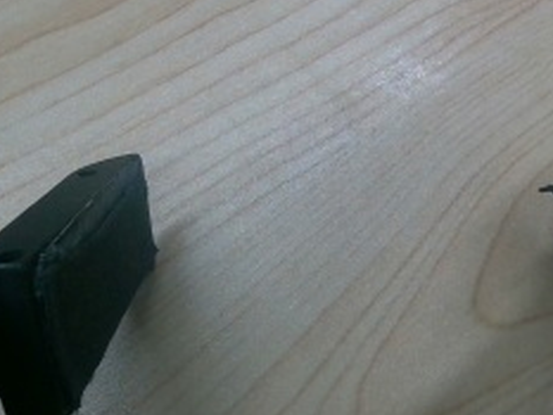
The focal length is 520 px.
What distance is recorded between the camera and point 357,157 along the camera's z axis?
130 millimetres

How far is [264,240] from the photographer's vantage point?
0.126 meters

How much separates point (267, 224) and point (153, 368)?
0.042 m

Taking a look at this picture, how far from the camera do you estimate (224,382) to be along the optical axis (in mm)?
117

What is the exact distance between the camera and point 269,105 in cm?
13.6

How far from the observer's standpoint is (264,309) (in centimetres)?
12.1

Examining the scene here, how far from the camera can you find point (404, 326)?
11.8 centimetres

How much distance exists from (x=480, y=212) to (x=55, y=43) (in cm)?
12.2

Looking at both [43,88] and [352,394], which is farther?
[43,88]

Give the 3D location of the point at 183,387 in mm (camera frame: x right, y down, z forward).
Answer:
(-20, 40, 117)

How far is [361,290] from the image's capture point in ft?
0.396

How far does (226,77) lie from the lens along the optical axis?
0.140 m

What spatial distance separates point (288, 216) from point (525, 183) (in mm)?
60

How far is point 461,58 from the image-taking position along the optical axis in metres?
0.136

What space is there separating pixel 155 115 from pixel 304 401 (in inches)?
3.17

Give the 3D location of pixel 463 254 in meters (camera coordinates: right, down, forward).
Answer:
(0.045, 0.011, 0.121)

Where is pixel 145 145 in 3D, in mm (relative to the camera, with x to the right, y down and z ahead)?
(-33, -16, 135)

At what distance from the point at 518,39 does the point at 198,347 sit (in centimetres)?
11.7

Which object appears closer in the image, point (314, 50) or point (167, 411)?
point (167, 411)

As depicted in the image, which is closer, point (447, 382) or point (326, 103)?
point (447, 382)

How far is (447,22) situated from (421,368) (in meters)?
0.094
